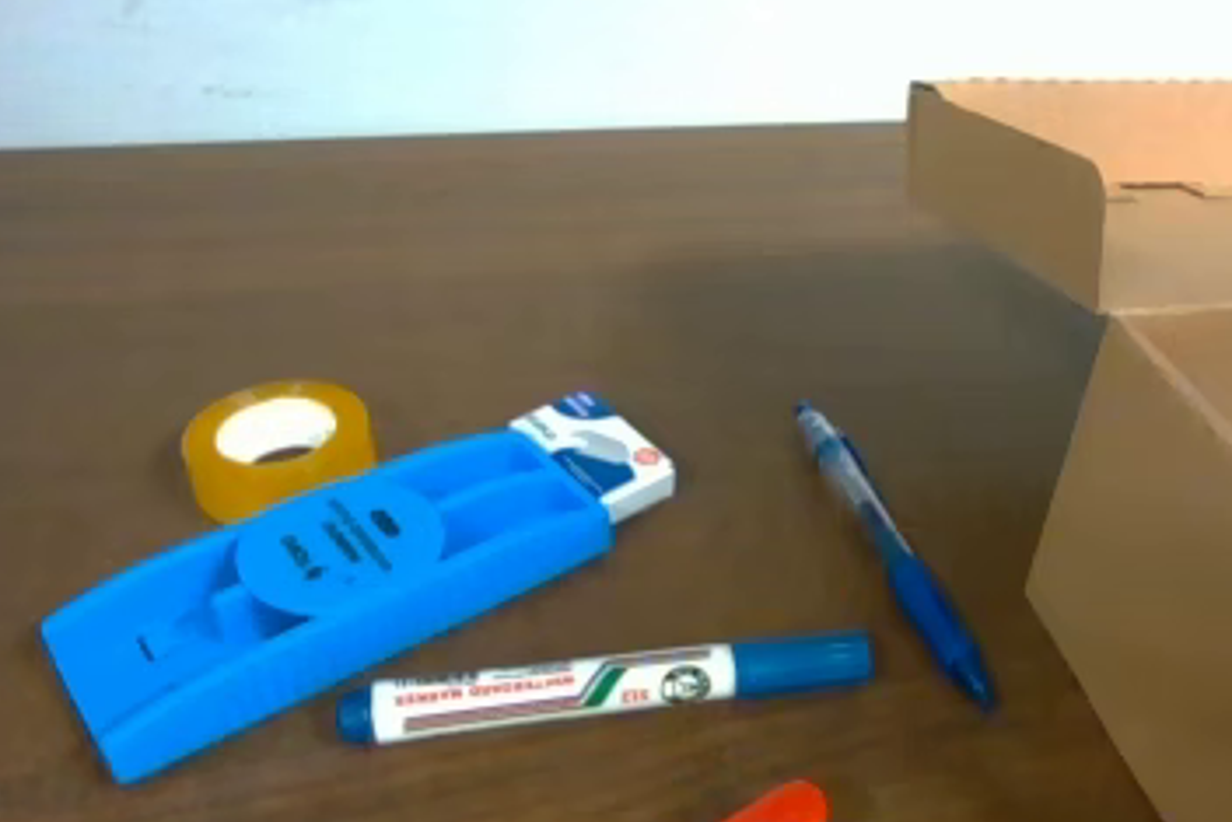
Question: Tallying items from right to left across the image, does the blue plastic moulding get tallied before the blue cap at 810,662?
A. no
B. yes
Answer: A

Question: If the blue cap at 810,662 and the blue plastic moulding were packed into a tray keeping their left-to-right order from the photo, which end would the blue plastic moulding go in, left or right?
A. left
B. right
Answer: A

